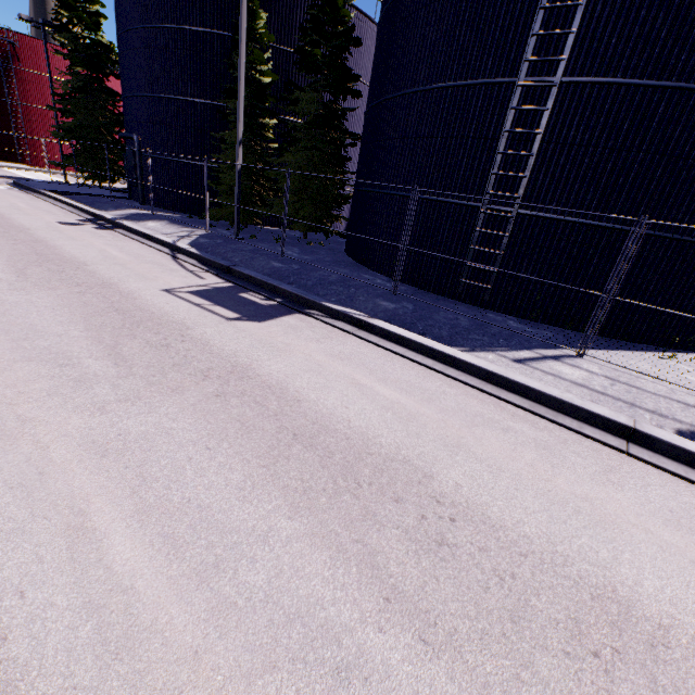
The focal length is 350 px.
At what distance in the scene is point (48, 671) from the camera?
1.98 m

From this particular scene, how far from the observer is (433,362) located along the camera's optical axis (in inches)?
264

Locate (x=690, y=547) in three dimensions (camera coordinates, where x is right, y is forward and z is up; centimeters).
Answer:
(351, 356, -205)

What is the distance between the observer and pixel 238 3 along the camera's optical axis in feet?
52.1

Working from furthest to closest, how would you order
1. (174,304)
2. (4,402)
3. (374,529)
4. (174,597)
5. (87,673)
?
(174,304) → (4,402) → (374,529) → (174,597) → (87,673)

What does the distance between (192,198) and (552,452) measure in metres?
23.0

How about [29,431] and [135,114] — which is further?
[135,114]

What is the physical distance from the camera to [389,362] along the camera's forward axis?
656 centimetres

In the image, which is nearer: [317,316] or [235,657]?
[235,657]

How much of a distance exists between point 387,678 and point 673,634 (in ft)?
7.81

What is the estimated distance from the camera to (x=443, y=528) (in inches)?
130

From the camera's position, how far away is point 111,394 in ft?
14.3

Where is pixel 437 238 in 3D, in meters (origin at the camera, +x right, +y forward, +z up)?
(2.96, 11.50, 3.61)

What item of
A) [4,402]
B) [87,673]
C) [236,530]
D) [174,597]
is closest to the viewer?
[87,673]

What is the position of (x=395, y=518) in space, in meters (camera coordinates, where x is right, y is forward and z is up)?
(0.46, 3.32, -1.64)

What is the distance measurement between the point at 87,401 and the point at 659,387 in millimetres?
10111

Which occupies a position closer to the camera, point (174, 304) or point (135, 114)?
point (174, 304)

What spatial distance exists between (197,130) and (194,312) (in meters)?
17.8

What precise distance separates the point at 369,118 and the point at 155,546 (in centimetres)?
1603

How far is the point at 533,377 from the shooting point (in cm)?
725

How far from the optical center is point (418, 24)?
10969mm

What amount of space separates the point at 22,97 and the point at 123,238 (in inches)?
1630

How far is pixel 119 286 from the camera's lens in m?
8.07
